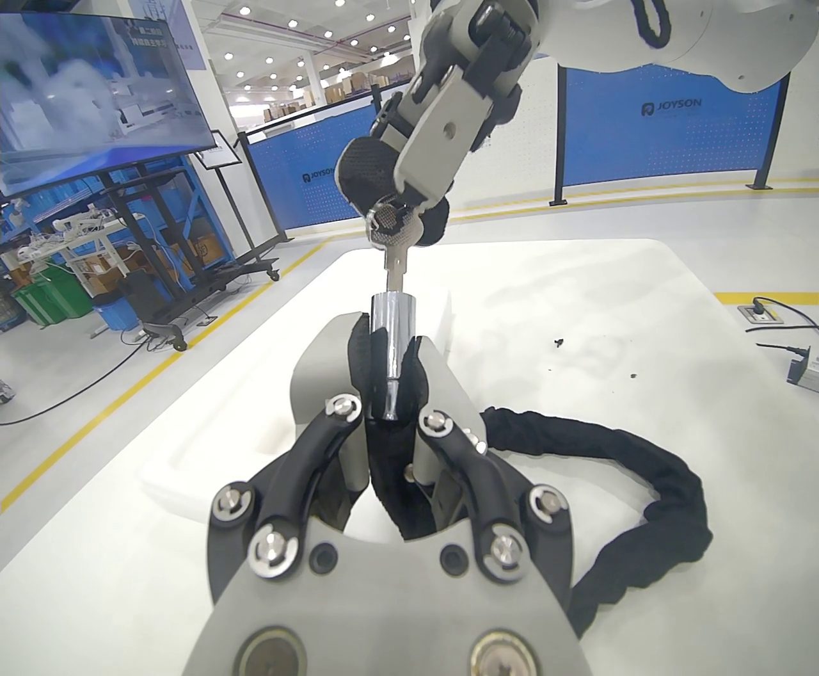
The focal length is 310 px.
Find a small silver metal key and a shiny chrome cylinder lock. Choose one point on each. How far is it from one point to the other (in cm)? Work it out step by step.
Small silver metal key: pixel (391, 242), depth ≈ 13.2 cm
Shiny chrome cylinder lock: pixel (393, 320), depth ≈ 12.3 cm
Gap across the image ≈ 3.5 cm
Depth gap = 13.2 - 12.3 = 0.9 cm
Total distance = sqrt(gap across the image^2 + depth gap^2) = sqrt(3.5^2 + 0.9^2) = 3.6 cm
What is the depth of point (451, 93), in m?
0.110
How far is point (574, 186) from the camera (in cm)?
241.8
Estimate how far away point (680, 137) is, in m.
1.977
